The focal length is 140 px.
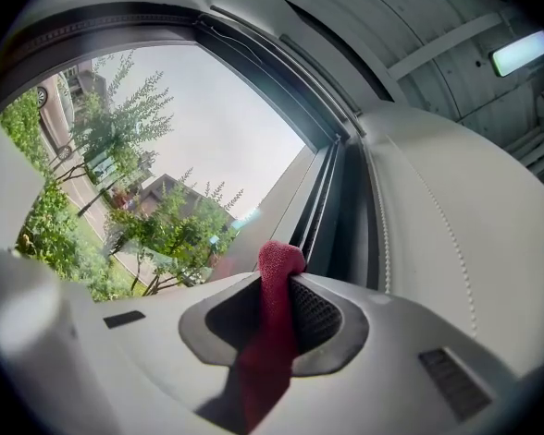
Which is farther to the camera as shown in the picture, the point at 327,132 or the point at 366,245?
the point at 327,132

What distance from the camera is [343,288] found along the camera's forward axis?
72mm

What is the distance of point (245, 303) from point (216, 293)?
0.073ft

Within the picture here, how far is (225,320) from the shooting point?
0.07 m

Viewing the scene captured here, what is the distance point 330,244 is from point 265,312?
0.10 meters

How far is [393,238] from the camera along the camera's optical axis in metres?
0.14

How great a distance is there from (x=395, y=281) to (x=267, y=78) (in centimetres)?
51.4

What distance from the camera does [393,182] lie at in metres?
0.18

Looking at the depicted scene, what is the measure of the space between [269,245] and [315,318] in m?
0.06

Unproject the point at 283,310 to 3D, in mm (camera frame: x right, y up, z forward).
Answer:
(8, -68, 92)

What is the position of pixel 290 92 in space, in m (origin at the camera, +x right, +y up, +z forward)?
(0.050, 0.341, 0.296)

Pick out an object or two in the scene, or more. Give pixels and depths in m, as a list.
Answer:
- red cloth (276,320): 0.089 m

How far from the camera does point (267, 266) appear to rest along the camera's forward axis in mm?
102

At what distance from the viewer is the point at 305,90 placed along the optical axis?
297 mm

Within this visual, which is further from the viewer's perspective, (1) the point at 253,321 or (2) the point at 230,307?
(1) the point at 253,321

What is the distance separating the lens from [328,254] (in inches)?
5.66

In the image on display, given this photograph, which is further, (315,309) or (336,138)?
(336,138)

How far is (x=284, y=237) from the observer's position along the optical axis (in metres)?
0.17
